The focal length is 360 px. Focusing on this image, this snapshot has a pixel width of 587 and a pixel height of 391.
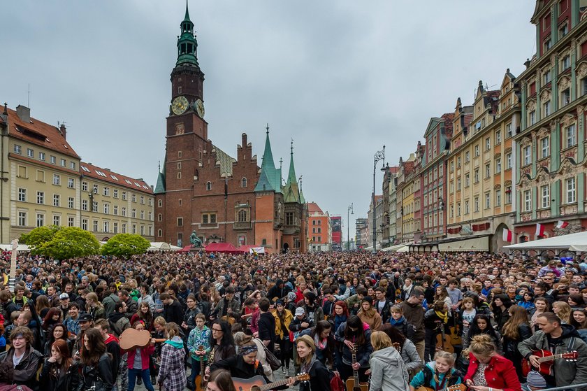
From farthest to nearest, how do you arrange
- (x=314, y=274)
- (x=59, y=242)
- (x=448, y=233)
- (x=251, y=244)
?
(x=251, y=244)
(x=448, y=233)
(x=59, y=242)
(x=314, y=274)

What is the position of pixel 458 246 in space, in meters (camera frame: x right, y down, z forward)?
(13.98, 4.33, 30.42)

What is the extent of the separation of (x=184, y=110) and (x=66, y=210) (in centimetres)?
2519

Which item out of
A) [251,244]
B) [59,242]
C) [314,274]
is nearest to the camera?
[314,274]

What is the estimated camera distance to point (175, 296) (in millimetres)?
8883

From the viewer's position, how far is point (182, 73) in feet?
209

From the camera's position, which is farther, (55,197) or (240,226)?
(240,226)

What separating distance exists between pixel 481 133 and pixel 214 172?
136 ft

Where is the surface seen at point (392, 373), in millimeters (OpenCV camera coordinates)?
(1164, 2098, 4215)

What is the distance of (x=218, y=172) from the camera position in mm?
60344

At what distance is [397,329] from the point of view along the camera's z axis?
16.4 ft

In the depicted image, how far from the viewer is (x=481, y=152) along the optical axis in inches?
1284

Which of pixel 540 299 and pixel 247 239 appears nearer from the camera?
pixel 540 299

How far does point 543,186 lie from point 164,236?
57035 millimetres

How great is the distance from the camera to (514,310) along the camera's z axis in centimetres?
577

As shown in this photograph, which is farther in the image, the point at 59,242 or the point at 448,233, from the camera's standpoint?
the point at 448,233

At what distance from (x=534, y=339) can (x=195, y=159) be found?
60490 millimetres

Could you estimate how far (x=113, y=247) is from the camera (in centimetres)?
2975

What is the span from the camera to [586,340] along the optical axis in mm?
4879

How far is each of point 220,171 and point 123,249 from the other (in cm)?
3226

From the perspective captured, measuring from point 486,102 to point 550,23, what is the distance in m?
8.98

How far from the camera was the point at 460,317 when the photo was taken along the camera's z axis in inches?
305

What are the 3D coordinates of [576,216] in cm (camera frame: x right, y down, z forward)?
(1607, 119, 2036)
